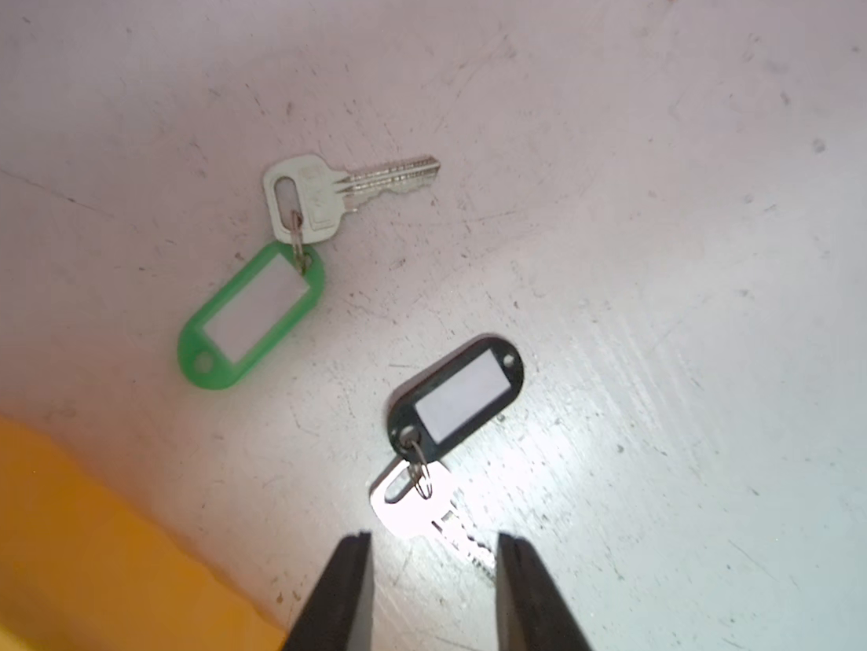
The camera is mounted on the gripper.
If you widened the canvas to add room next to the silver key near (331, 191) on the side away from the black-tagged key near (466, 388), which edge would you extend, right or left?
A) left
B) right
=> A) left
To touch the silver key near (331, 191) and then the black-tagged key near (466, 388), should the gripper travel to the right or left?
A) right
B) left
=> A) right
